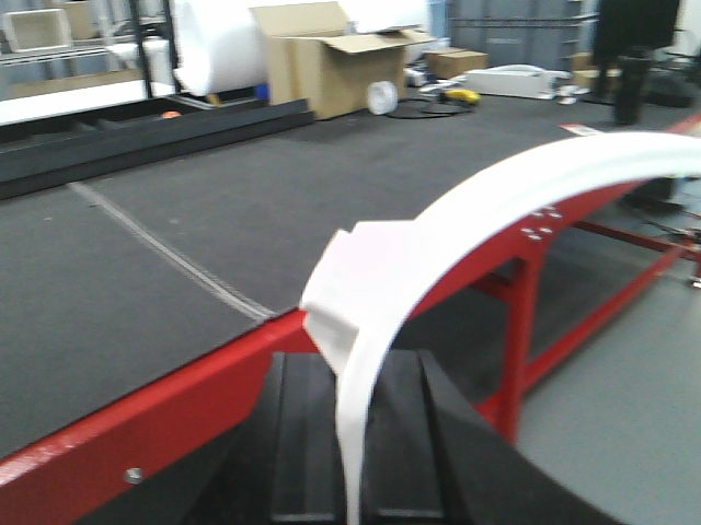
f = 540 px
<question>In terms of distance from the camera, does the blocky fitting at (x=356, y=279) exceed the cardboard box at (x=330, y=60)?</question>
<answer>No.</answer>
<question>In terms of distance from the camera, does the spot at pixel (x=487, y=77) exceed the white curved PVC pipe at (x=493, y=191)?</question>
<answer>Yes.</answer>
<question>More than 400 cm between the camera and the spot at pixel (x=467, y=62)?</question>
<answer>No.</answer>
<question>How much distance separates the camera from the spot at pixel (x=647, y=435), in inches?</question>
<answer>57.7 in.</answer>
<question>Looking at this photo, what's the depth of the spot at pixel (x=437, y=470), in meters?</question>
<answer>0.082 m.</answer>
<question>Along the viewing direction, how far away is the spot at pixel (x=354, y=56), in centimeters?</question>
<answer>170.8 cm.</answer>
